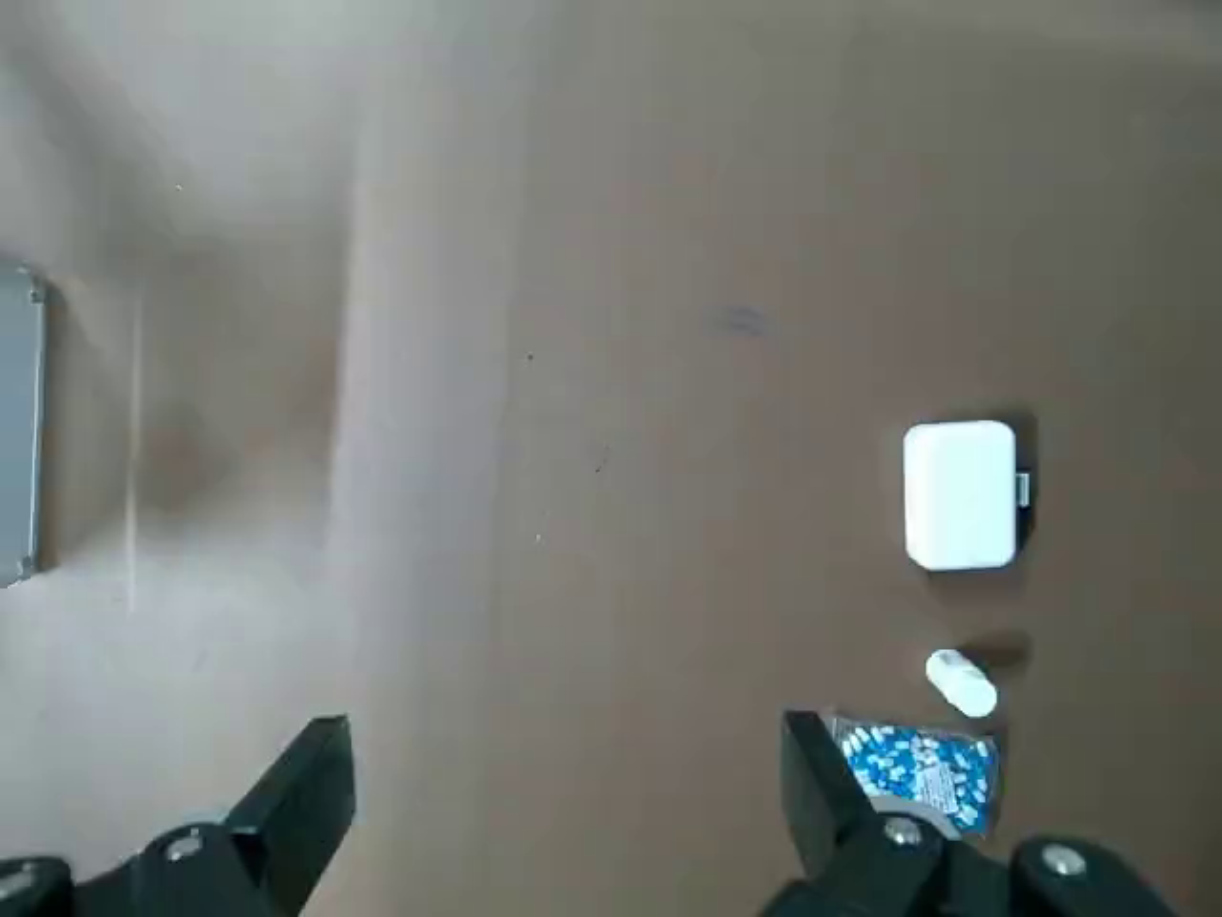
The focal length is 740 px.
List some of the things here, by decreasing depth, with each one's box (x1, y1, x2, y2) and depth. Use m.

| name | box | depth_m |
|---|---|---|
| blue white packet | [825, 714, 1001, 835] | 0.587 |
| gray metal box | [0, 262, 46, 586] | 0.551 |
| white cylinder | [926, 650, 999, 718] | 0.544 |
| white power adapter | [903, 420, 1029, 571] | 0.532 |

